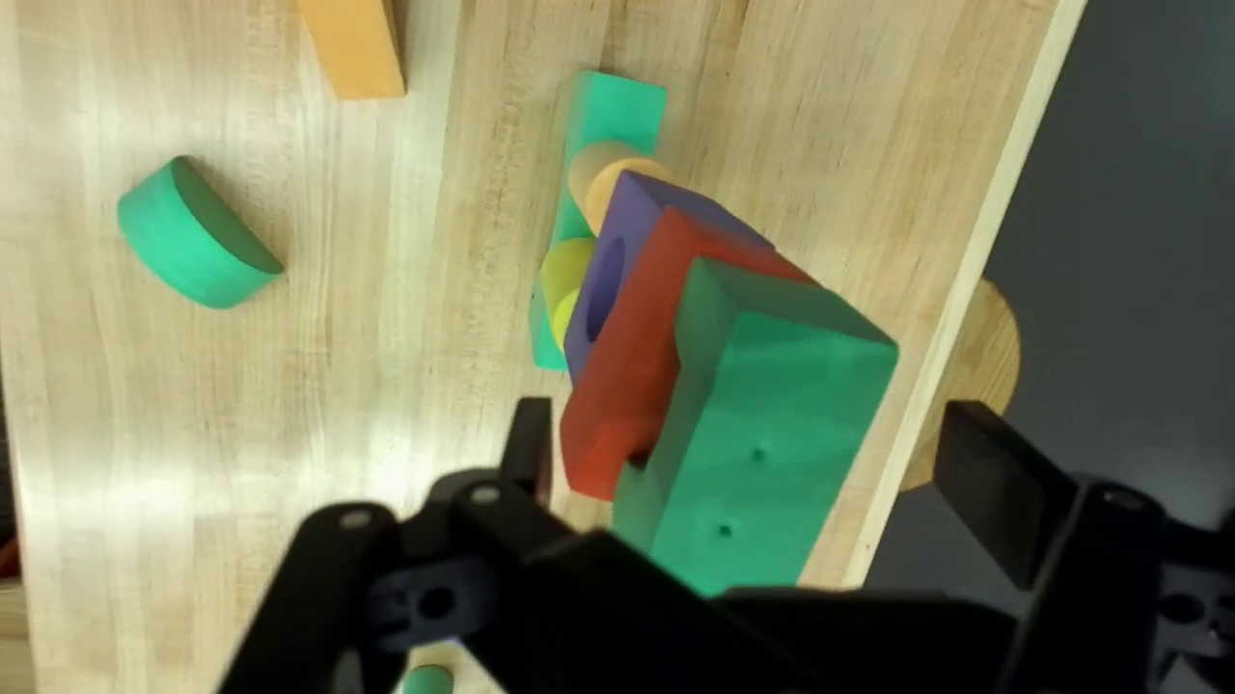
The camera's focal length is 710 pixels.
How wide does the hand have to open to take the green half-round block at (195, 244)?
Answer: 0.05 metres
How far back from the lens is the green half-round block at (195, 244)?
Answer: 0.36 metres
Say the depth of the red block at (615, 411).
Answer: 0.18 metres
